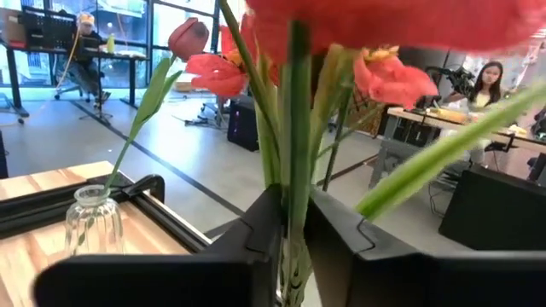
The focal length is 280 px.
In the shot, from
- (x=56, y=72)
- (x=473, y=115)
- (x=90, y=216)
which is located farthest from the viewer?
(x=56, y=72)

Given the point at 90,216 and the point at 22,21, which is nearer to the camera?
the point at 90,216

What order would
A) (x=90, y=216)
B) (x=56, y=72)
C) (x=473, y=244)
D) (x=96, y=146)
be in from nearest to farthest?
1. (x=90, y=216)
2. (x=473, y=244)
3. (x=96, y=146)
4. (x=56, y=72)

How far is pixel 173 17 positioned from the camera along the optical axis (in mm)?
4389

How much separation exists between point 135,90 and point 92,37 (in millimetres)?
949

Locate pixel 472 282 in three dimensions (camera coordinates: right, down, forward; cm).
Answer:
(2.5, 1.7, 3.4)

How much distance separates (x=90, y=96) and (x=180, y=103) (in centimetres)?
133.6

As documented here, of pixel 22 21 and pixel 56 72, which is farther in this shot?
pixel 56 72

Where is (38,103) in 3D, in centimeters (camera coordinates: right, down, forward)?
(-296.9, -60.0, 349.3)

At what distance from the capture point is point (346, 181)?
292.2cm

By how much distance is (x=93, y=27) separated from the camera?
3.45 metres

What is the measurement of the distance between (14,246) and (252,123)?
2933 millimetres

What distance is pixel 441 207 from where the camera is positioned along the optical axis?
2563mm

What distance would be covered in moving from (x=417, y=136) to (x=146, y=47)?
391.7 cm

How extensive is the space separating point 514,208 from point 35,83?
4985 millimetres

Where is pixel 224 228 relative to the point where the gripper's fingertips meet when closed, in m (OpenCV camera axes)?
(-0.322, 0.508, 1.749)

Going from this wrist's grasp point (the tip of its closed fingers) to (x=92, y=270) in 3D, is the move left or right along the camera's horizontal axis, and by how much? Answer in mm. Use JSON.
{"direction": "left", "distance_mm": 32}

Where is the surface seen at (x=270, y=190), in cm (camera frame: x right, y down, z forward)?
(0.0, 1.4, 9.6)

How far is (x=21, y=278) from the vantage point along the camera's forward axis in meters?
0.32

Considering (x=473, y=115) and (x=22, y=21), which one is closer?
(x=473, y=115)

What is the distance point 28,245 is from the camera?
1.217ft

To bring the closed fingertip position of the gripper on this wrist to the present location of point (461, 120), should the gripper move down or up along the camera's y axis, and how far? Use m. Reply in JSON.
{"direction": "up", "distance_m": 0.267}

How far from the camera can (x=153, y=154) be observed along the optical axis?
2.80 meters

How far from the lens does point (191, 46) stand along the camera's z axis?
292 mm

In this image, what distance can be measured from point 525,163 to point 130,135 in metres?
3.25

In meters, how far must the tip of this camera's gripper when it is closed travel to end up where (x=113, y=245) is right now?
0.32

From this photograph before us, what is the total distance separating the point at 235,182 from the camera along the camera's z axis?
2.54 metres
